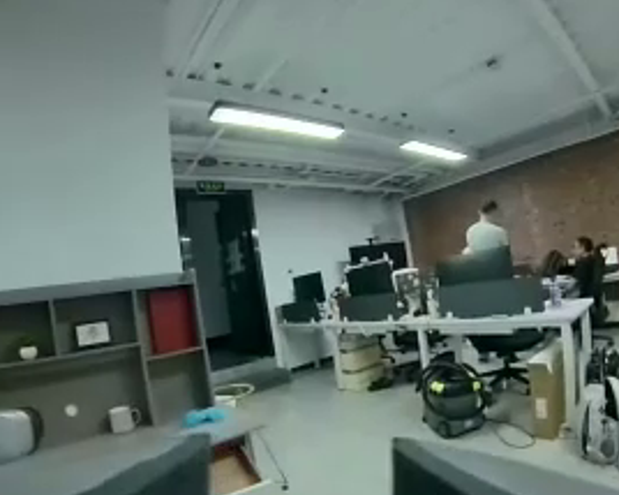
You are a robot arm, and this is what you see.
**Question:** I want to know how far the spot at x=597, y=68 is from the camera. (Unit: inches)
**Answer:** Estimated at 110.8 in.

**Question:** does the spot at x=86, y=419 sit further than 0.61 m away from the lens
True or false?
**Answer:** true

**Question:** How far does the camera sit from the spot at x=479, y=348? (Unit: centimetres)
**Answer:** The spot at x=479, y=348 sits about 297.1 cm away.

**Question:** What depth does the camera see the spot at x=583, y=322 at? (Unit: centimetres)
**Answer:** Somewhere near 216.8 cm.

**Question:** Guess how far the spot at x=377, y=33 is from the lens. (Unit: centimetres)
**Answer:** Roughly 240.4 cm from the viewpoint.

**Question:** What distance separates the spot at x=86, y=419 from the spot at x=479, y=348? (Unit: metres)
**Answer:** About 3.076 m.

